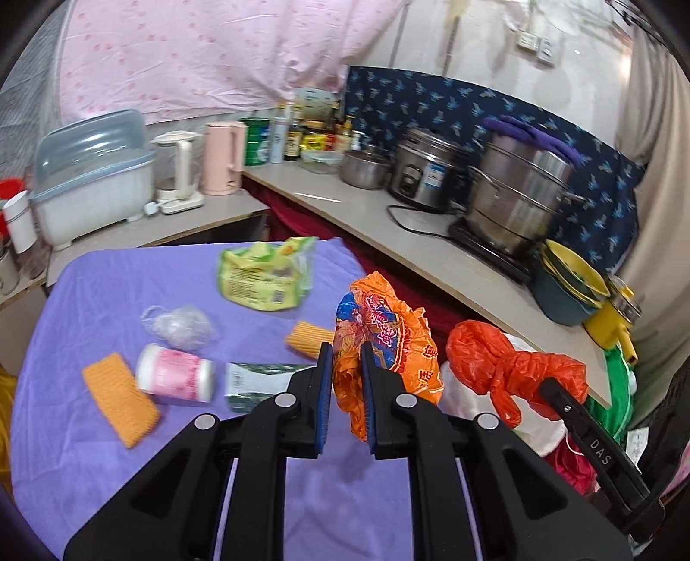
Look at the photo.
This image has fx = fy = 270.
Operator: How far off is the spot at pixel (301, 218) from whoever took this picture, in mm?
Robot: About 771 millimeters
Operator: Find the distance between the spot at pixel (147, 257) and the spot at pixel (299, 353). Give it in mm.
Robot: About 370 millimeters
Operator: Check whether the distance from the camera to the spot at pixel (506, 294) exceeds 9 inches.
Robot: Yes
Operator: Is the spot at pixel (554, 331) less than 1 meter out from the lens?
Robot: Yes
